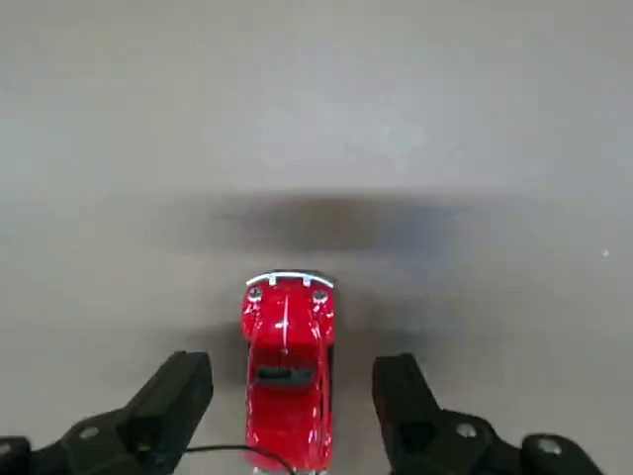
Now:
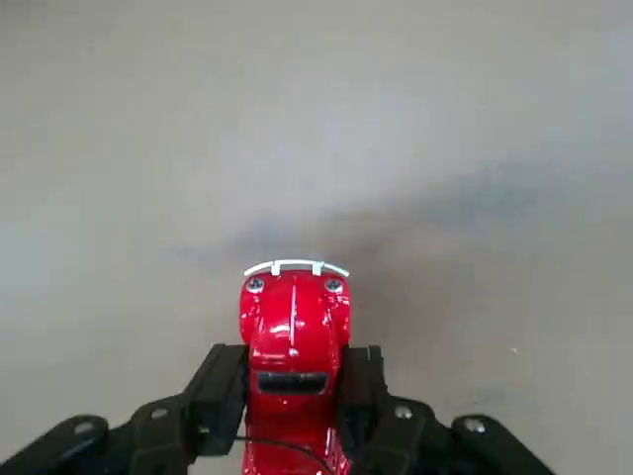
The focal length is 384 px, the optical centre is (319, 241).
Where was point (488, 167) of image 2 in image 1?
out of view
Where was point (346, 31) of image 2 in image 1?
out of view
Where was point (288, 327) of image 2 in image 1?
moved
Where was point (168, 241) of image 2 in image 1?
[258, 203]
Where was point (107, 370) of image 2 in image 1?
[79, 389]
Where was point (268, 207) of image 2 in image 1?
[463, 196]
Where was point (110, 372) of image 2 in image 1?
[83, 394]
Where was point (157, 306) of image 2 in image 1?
[201, 310]
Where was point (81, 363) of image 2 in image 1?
[37, 365]
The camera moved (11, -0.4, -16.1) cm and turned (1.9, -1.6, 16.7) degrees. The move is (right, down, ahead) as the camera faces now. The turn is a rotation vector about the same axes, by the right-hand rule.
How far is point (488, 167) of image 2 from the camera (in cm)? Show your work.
Same point in image 1: out of view, so can't triangulate
Estimated depth ≈ 32.7 cm
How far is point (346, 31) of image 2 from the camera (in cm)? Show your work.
Same point in image 1: out of view, so can't triangulate
Estimated depth ≈ 31.7 cm
